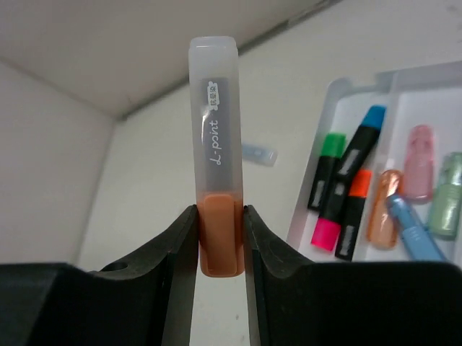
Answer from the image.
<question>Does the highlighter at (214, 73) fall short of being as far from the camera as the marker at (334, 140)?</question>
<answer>yes</answer>
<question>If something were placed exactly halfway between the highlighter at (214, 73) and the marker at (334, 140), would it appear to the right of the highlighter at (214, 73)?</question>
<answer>yes</answer>
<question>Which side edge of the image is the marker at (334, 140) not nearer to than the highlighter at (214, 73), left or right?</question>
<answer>left</answer>
